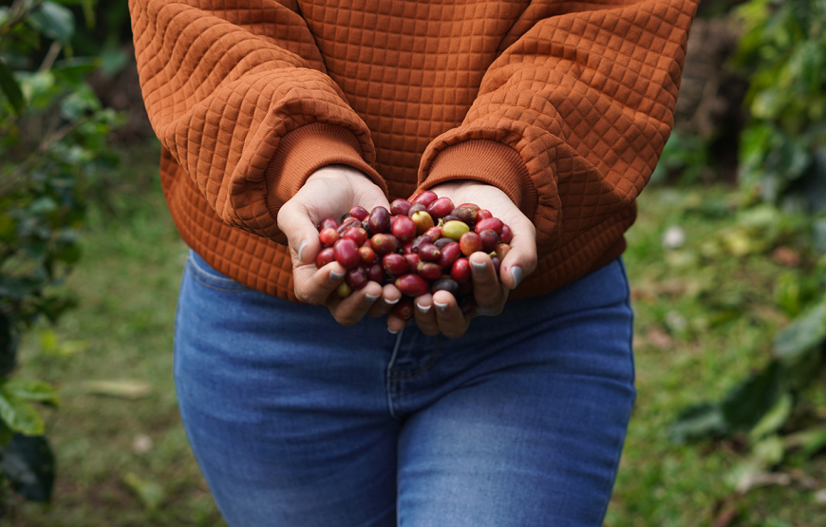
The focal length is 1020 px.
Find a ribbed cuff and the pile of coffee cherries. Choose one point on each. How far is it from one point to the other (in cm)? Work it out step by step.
Ribbed cuff: pixel (312, 159), depth ≈ 85.3 cm
Pile of coffee cherries: pixel (414, 248), depth ≈ 86.5 cm
Difference across the image ≈ 11.3 cm
Depth difference = 86.5 - 85.3 = 1.2 cm
Total distance = √(difference across the image² + depth difference²) = √(11.3² + 1.2²) = 11.4 cm
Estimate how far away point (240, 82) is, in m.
0.869
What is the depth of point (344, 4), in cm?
92.3
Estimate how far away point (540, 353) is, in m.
0.971
